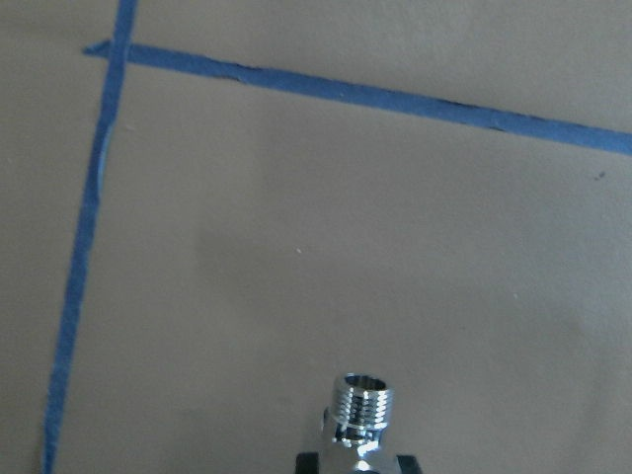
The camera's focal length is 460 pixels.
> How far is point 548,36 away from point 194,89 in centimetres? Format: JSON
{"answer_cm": 17.4}
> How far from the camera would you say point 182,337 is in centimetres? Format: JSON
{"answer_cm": 22.8}
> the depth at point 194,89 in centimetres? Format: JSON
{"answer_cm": 22.7}
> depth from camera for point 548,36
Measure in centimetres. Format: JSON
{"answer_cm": 21.8}
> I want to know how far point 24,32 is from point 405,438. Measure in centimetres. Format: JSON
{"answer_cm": 28.0}
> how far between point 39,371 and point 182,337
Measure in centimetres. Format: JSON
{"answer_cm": 7.7}
